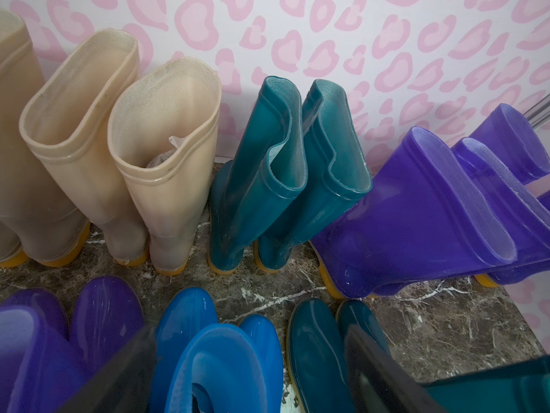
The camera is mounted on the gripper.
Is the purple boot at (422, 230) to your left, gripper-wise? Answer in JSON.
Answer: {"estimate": false}
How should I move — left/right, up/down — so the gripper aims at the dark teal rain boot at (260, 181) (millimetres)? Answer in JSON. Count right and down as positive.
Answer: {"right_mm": 10, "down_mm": -15}
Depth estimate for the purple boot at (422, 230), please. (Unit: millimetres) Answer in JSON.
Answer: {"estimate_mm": 268}
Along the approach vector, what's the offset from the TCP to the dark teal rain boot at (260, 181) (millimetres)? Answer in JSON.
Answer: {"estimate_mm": 127}
